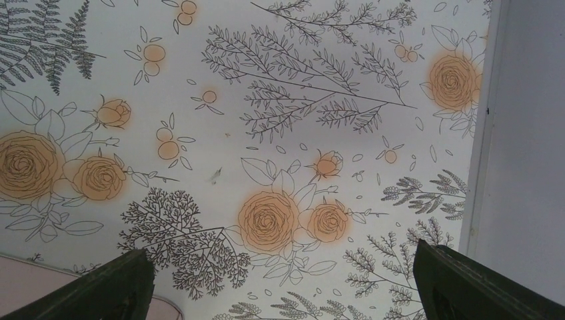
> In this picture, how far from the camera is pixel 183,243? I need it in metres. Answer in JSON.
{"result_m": 0.178}
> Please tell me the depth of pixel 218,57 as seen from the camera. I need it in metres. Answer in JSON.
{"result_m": 0.185}
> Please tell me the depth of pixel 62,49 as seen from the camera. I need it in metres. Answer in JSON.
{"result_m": 0.168}
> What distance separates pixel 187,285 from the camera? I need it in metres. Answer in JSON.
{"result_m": 0.178}
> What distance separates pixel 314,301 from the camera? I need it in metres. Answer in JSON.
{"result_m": 0.193}
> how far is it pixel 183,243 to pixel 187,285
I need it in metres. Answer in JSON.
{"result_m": 0.026}
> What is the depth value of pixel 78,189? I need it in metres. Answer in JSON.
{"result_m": 0.168}
